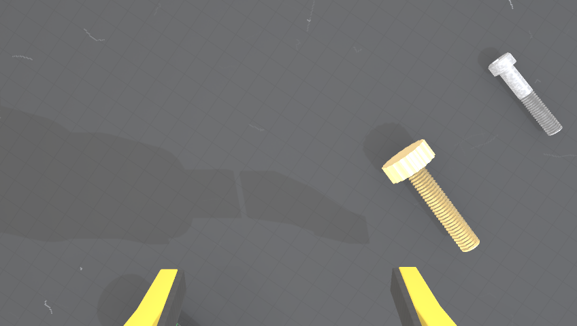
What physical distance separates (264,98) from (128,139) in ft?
0.189

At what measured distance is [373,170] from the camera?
6.89 inches

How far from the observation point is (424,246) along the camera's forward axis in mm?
175

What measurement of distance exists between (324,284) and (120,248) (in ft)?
0.279

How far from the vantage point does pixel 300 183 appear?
0.575 ft

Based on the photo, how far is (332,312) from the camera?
17.6cm

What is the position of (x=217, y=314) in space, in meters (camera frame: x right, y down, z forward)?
(-0.029, 0.062, 0.176)

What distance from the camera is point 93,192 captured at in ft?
0.577

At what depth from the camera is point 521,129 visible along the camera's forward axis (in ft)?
0.572

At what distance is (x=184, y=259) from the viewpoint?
176 millimetres

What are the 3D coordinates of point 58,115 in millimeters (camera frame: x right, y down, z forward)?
(-94, -19, 176)

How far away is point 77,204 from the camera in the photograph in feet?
0.578

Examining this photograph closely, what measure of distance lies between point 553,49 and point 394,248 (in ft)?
0.338

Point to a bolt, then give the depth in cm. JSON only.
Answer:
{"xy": [430, 191], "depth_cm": 16.2}

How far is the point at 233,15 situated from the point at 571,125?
144 millimetres
